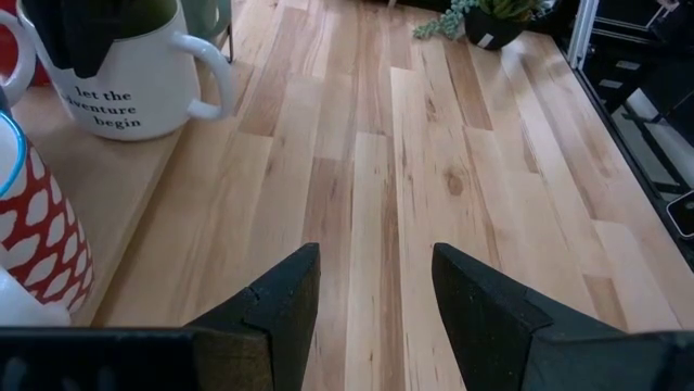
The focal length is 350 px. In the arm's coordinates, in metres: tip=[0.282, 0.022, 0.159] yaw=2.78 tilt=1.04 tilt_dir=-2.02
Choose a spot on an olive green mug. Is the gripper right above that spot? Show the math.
Olive green mug: pixel (203, 25)
Going straight down, the gripper lands at: (327, 383)
Gap right in the image ≈ -0.134 m
Gap up in the image ≈ 0.266 m
Image right, in the arm's axes = (cos(yaw), sin(yaw)) = (cos(2.78), sin(2.78)) = (-0.935, 0.354)
Image up, in the arm's axes = (-sin(yaw), cos(yaw)) = (-0.354, -0.935)
Move = gap right * image right + gap up * image up = -0.134 * (-0.935, 0.354) + 0.266 * (-0.354, -0.935) = (0.031, -0.296) m
Target = tip + move = (0.282, 0.022) + (0.031, -0.296) = (0.313, -0.274) m
Length of the move = sqrt(0.031^2 + (-0.296)^2) = 0.298 m
Lined up (within 0.02 m)? 0.298 >= 0.02, so no
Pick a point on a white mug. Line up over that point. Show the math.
White mug: pixel (131, 103)
Going straight down, the gripper lands at: (327, 383)
Gap right in the image ≈ -0.157 m
Gap up in the image ≈ 0.157 m
Image right, in the arm's axes = (cos(yaw), sin(yaw)) = (cos(2.78), sin(2.78)) = (-0.935, 0.354)
Image up, in the arm's axes = (-sin(yaw), cos(yaw)) = (-0.354, -0.935)
Move = gap right * image right + gap up * image up = -0.157 * (-0.935, 0.354) + 0.157 * (-0.354, -0.935) = (0.091, -0.202) m
Target = tip + move = (0.282, 0.022) + (0.091, -0.202) = (0.373, -0.180) m
Length of the move = sqrt(0.091^2 + (-0.202)^2) = 0.222 m
Lined up before moving (within 0.02 m)? 0.222 >= 0.02, so no
